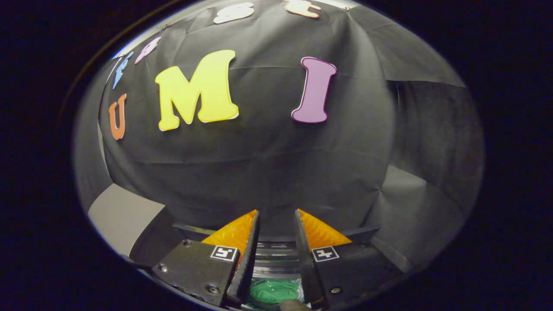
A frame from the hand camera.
Find the distance between the black cloth wall near (x=276, y=164) and the camera. 0.568 m.
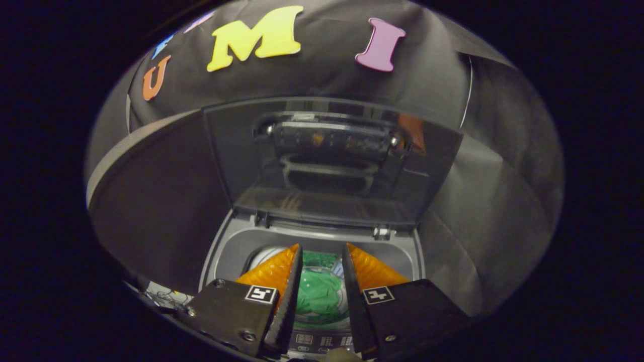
Find the distance between the washing machine near (x=226, y=252) and the camera. 0.227 m.
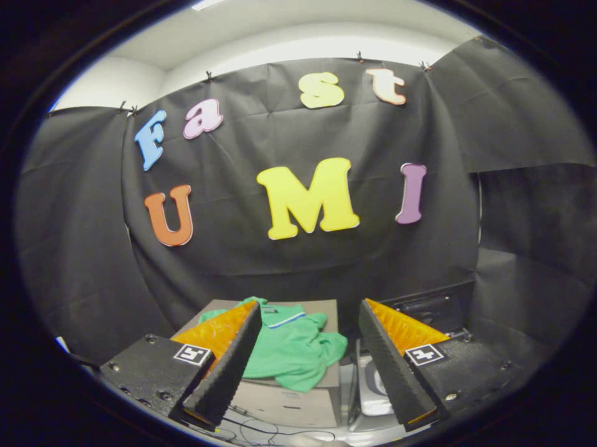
Find the distance between the surface at (x=252, y=259) and the camera. 0.833 m.
